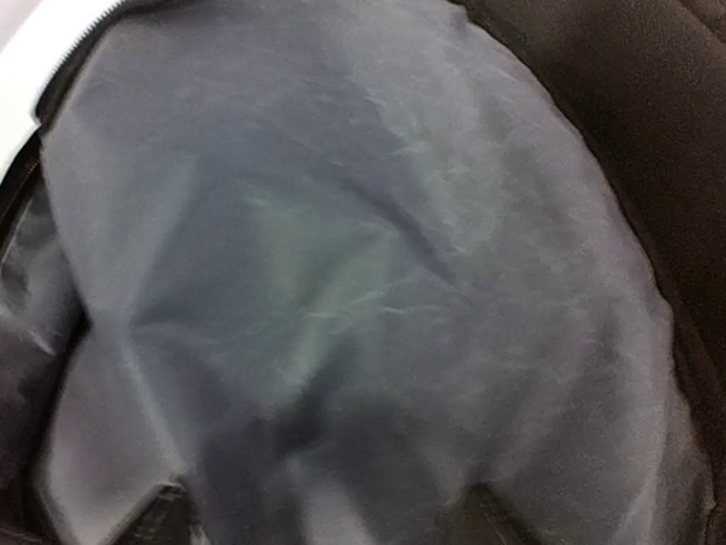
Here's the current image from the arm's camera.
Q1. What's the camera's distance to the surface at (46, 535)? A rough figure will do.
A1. 19 cm

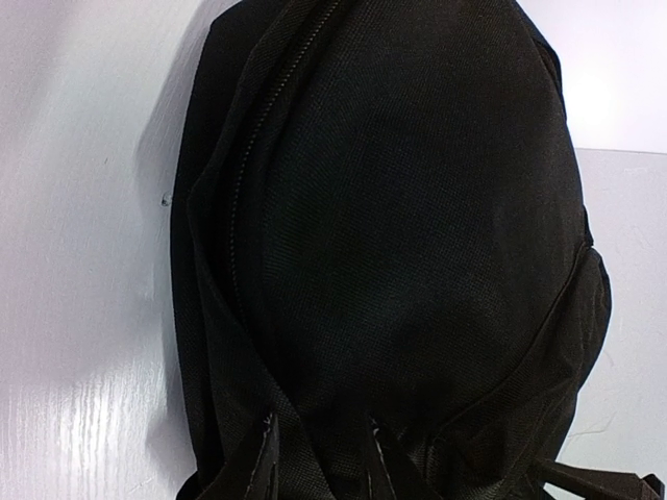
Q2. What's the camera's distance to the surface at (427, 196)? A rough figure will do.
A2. 12 cm

